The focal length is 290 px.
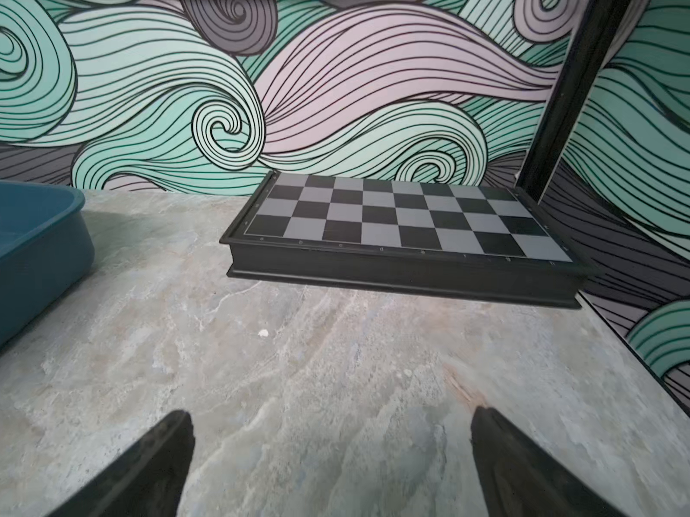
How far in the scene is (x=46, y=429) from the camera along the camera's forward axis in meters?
0.169

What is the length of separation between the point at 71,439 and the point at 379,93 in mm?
466

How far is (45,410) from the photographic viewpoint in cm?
17.7

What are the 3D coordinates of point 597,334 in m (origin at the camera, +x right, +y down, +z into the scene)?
(0.216, 0.061, 0.266)

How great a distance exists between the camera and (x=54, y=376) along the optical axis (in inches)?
7.67

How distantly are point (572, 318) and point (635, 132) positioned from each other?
20.5 centimetres

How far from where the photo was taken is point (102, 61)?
0.373 meters

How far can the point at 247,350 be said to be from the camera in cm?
22.4

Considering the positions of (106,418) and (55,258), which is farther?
(55,258)

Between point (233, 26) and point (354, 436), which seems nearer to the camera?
point (354, 436)

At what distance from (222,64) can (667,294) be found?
553 mm

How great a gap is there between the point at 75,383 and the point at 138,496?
0.612 feet

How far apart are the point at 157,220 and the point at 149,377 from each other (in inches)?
8.94

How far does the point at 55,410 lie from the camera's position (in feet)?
0.583

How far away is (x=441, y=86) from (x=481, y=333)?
1.083ft

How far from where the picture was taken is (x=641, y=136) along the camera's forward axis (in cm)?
32.0

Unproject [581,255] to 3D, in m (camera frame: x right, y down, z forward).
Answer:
(0.220, -0.003, 0.288)

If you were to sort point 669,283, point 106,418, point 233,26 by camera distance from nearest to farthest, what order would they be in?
point 106,418
point 669,283
point 233,26

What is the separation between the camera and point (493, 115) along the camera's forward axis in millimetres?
446

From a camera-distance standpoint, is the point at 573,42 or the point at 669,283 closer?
the point at 669,283

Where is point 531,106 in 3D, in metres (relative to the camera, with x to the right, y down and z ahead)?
(0.269, -0.206, 0.441)

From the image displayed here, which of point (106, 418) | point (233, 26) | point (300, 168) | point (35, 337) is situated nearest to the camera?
point (106, 418)

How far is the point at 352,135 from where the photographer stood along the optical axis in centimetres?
44.8
